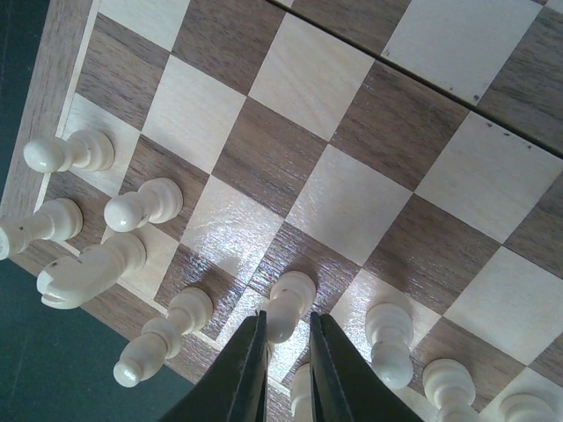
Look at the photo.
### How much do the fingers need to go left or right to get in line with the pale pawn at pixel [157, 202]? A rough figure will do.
4 centimetres to the left

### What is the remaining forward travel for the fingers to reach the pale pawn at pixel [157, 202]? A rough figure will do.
3 centimetres

